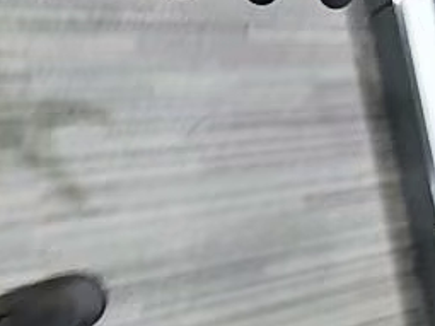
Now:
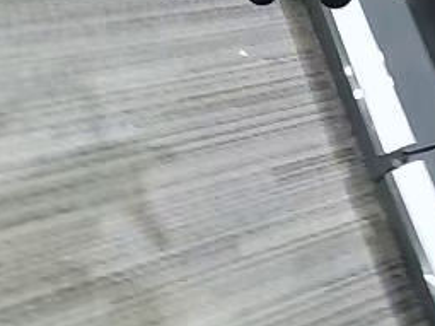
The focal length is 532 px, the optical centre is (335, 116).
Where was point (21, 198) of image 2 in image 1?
out of view
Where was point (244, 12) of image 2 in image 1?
out of view
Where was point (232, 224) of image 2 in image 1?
[238, 5]
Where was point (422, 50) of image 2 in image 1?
out of view
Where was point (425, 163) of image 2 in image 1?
out of view
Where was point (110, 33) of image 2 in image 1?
out of view
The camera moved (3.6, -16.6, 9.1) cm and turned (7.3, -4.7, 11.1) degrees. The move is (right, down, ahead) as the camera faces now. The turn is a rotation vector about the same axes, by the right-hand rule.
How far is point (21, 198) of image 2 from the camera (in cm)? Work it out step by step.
Match in image 1: out of view, so can't triangulate
Depth ≈ 59.0 cm
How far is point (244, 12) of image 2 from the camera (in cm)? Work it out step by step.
Match in image 1: out of view, so can't triangulate
Depth ≈ 76.7 cm
